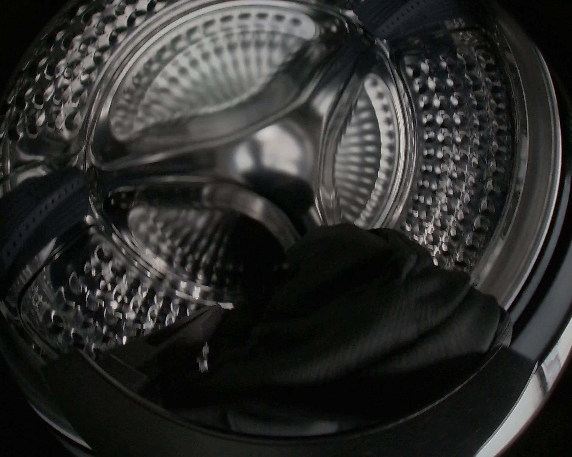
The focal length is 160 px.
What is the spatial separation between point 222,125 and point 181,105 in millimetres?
52

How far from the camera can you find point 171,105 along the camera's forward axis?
107 millimetres

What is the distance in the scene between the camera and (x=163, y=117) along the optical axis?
0.362ft

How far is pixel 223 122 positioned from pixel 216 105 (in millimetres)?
20

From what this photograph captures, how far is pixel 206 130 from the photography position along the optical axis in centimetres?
12.4

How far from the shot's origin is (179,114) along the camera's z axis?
112mm

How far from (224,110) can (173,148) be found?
64 millimetres

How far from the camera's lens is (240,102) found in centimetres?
11.8

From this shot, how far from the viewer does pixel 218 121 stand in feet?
0.40

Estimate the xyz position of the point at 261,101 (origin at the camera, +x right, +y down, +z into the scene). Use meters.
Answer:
(-0.023, -0.120, 0.121)

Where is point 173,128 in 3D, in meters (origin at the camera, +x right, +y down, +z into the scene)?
(-0.113, -0.100, 0.117)

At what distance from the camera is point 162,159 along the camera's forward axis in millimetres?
128

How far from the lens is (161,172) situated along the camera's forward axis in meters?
0.13
